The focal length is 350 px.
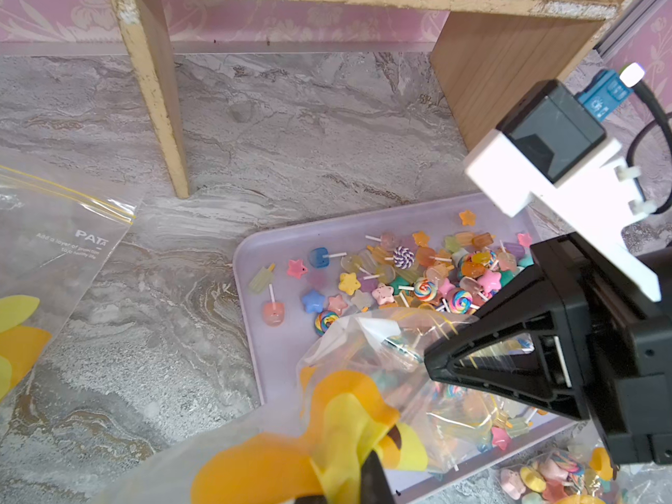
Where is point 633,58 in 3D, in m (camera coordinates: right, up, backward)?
(0.583, 0.353, -0.685)

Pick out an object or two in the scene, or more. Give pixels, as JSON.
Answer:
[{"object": "held bag", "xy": [338, 420]}]

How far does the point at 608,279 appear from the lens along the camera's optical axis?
0.506 ft

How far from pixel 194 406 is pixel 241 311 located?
0.088 metres

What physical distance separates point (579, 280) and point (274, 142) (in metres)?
0.358

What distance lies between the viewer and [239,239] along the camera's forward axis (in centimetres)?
37.4

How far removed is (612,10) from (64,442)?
0.562 metres

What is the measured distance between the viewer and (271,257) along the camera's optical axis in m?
0.368

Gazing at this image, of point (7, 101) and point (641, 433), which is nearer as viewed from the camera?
point (641, 433)

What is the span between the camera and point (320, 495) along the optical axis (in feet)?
0.243

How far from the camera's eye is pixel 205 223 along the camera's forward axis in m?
0.373

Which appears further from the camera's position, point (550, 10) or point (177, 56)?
point (177, 56)

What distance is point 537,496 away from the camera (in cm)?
31.0

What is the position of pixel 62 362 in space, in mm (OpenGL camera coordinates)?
(-231, -88, -297)

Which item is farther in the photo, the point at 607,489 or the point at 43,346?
the point at 607,489

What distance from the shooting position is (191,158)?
40.0 centimetres

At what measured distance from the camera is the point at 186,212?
374 mm

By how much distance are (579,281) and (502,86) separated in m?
0.343
